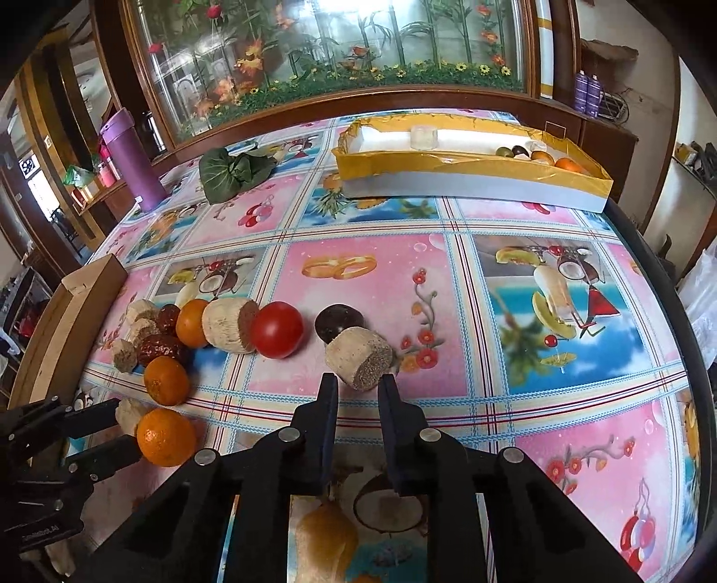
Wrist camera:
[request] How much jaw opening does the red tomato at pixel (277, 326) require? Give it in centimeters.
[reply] Around 2.8 cm across.
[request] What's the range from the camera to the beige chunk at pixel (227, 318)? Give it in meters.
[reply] I'd say 0.144 m.
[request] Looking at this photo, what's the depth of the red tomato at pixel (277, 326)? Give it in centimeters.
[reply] I'd estimate 14.2 cm.
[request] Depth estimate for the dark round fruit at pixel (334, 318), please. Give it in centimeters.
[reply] I'd estimate 14.6 cm.
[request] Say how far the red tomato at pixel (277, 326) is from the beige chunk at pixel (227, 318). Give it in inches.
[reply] Looks like 1.2 in.
